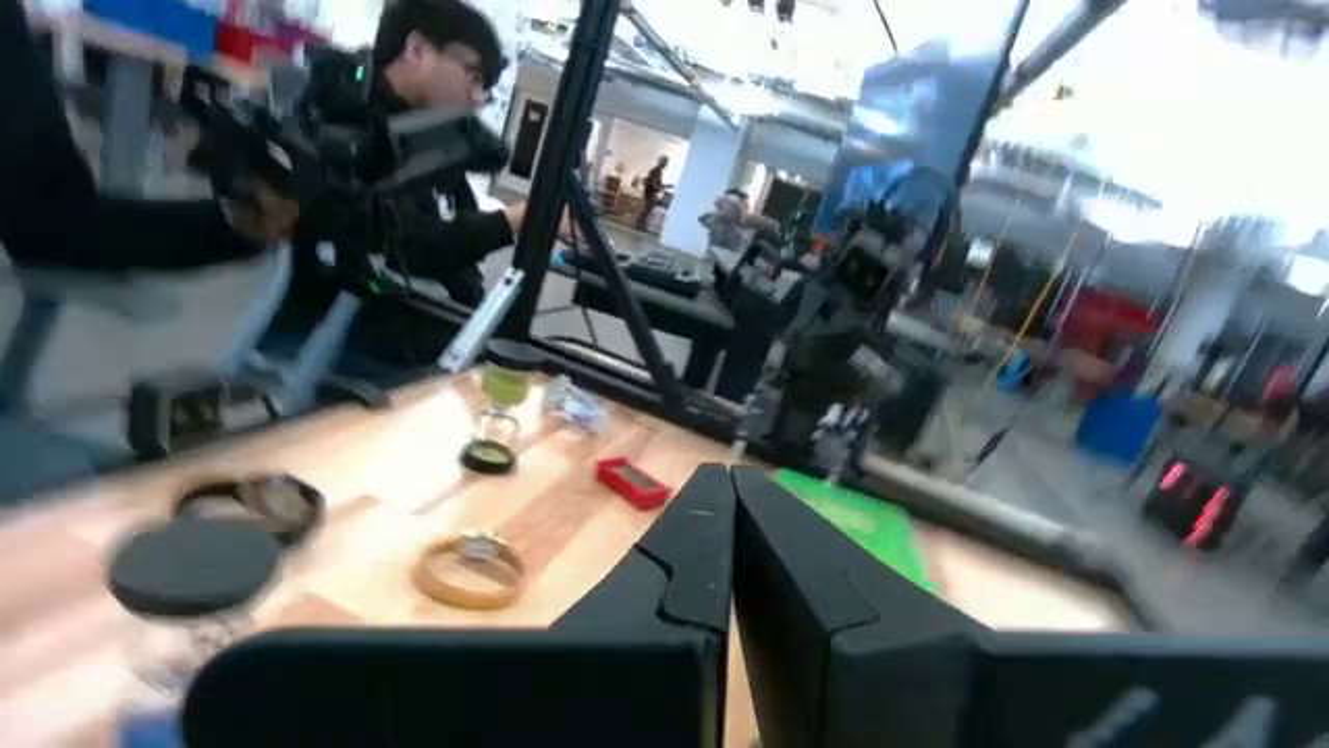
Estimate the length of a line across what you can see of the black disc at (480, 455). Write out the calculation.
Actual span ≈ 4.2 cm
Opposite edges: (462, 453), (516, 461)
Span in pixels = √((516 - 462)² + (461 - 453)²) = 55 px
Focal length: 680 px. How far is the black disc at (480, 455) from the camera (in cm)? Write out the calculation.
Distance from the camera = focal length · actual span / span in pixels = 680 · 4.2 / 55 = 51.9 cm
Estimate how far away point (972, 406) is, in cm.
425.2
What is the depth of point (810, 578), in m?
0.068
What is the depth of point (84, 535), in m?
0.342
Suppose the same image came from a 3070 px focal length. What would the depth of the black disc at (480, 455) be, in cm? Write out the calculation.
Distance from the camera = focal length · actual span / span in pixels = 3070 · 4.2 / 55 = 234.4 cm
